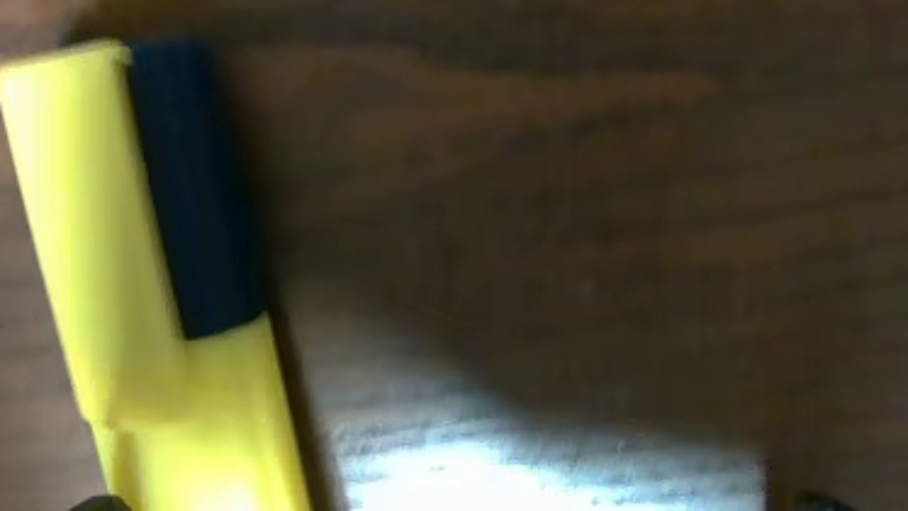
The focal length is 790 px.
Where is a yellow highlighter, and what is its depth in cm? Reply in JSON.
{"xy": [122, 147], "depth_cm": 8.6}
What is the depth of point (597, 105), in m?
0.093
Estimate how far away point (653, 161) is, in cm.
9.4
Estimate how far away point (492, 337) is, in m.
0.102
